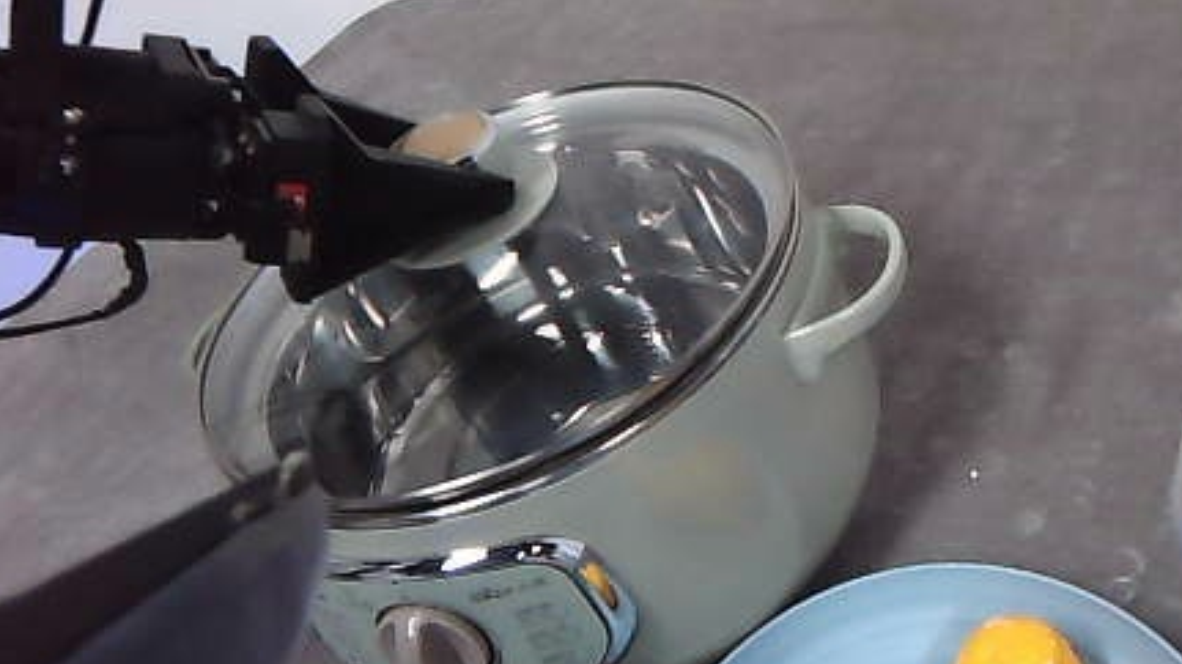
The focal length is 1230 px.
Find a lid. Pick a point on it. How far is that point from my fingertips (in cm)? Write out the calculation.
Where the fingertips would meet: pixel (761, 489), depth ≈ 13.4 cm
Lid: pixel (456, 366), depth ≈ 53.5 cm
Ahead = object depth − fingertip depth = 53.5 − 13.4 = 40.1 cm
Right of the fingertips ≈ -13.2 cm
Down from the fingertips ≈ 2.4 cm
Straight-line distance = √(ahead² + right² + down²) = √(40.1² + (-13.2)² + 2.4²) = 42.3 cm
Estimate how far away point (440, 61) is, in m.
0.98
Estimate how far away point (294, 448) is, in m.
0.46
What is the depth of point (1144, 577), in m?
0.45
